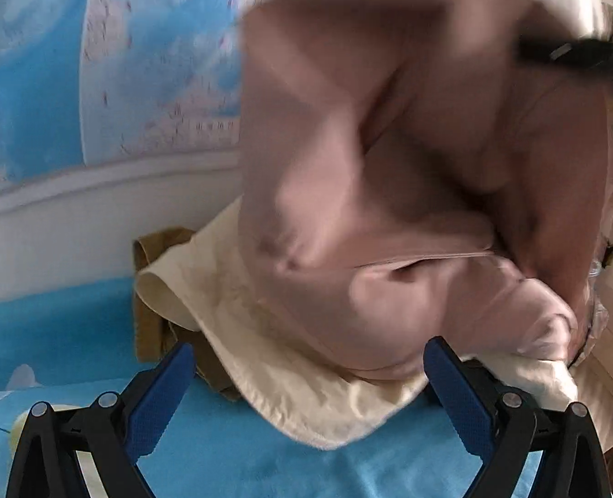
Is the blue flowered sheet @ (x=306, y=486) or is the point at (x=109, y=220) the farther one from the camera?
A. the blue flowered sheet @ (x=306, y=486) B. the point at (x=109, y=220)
B
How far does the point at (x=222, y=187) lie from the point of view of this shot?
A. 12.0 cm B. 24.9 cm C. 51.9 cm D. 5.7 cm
B
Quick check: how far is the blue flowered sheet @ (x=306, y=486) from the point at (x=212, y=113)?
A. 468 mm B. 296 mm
B
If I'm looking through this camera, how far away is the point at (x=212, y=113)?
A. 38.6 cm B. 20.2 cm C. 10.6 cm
B
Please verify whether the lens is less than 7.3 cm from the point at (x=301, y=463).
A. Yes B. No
B
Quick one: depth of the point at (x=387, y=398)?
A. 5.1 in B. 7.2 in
A
